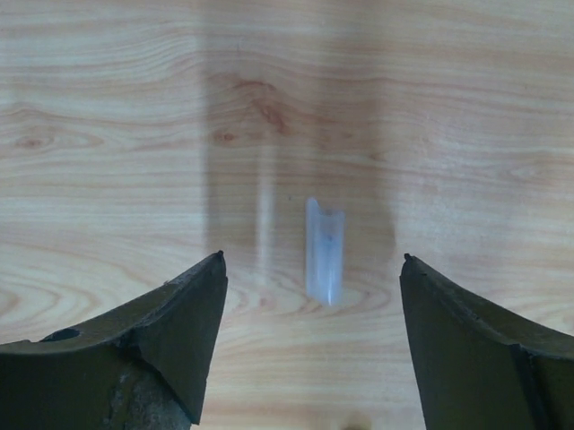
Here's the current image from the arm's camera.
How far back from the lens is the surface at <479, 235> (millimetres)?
154 millimetres.

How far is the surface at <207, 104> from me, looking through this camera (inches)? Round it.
6 inches.

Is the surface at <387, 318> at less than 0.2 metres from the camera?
Yep.

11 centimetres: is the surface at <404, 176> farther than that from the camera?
Yep.

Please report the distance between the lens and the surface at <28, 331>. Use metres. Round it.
0.19 metres.

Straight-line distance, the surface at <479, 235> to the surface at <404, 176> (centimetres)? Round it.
4 centimetres.

